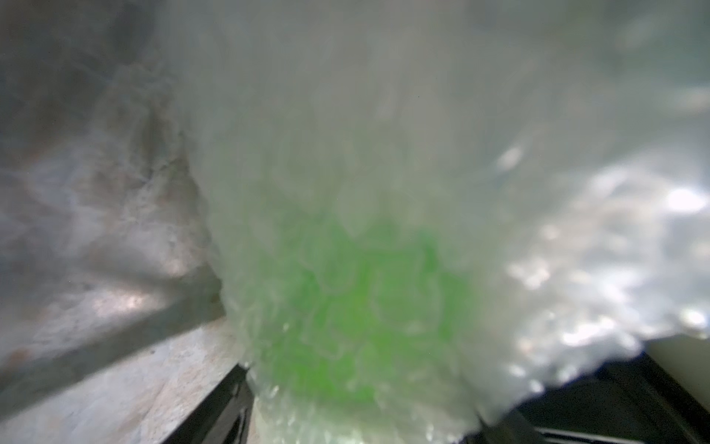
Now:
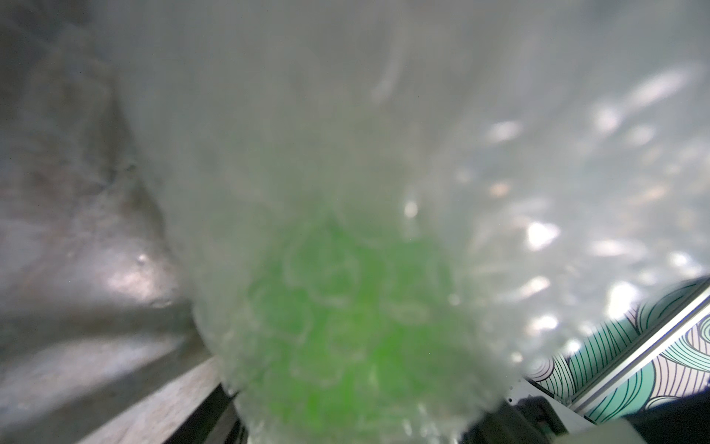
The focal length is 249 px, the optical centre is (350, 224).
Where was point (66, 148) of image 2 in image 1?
[119, 153]
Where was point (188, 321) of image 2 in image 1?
[211, 296]
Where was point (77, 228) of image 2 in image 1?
[126, 213]
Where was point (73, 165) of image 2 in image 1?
[124, 166]
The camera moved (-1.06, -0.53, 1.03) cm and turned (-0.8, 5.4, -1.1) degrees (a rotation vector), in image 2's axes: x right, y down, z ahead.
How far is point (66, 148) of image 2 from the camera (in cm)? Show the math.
Match in image 1: (119, 153)
Lens distortion: small
With the camera's turn undone = (119, 153) rotated by (0.8, -5.4, 1.1) degrees = (71, 137)
Shift in y = 137 − 148 = -11 px
Pixels from centre = 137 − 224 = -87 px
Depth = (focal length × move down − pixels from centre × move ahead) / shift = (249 × (-0.53) − (-87) × 1.03) / (-11) = (-131.97 − (-89.61)) / (-11) = -42.36 / (-11) = 3.9 cm
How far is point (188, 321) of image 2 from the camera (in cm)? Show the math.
Match in image 1: (211, 296)
Lens distortion: small
With the camera's turn undone = (211, 296) rotated by (0.8, -5.4, 1.1) degrees = (178, 293)
Shift in y = 293 − 321 = -28 px
Pixels from centre = 293 − 224 = 69 px
Depth = (focal length × move down − pixels from centre × move ahead) / shift = (249 × (-0.53) − 69 × 1.03) / (-28) = (-131.97 − 71.07) / (-28) = -203.04 / (-28) = 7.3 cm
